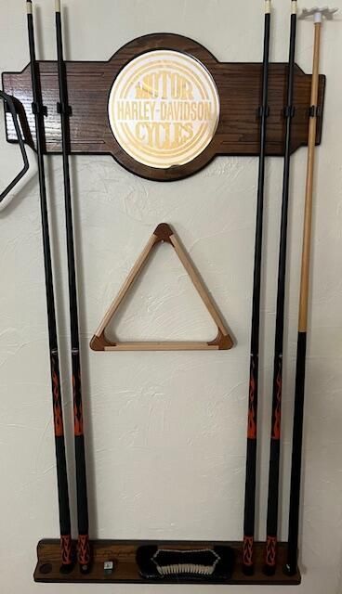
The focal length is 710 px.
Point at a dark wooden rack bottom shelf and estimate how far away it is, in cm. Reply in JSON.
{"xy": [131, 569], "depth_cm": 183.7}
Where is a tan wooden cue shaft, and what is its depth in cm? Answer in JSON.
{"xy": [309, 187], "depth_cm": 166.4}
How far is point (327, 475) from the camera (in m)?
1.858
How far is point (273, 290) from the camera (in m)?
1.759
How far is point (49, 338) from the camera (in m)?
1.718
